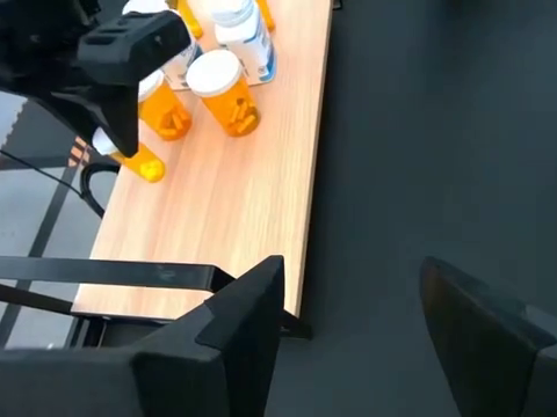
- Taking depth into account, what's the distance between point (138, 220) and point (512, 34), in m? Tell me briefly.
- 0.418 metres or so.
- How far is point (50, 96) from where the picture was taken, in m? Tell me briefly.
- Close to 0.270 metres.
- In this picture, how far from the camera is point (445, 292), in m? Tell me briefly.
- The camera is 0.084 metres from point (445, 292).
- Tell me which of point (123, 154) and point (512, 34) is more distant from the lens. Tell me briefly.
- I'd go with point (512, 34).
